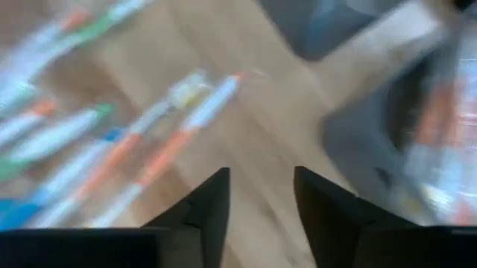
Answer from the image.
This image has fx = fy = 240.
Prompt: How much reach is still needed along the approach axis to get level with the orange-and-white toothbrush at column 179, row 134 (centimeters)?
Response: 7.7 centimeters.

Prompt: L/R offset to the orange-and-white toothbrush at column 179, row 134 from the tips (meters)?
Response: Left: 0.059 meters.

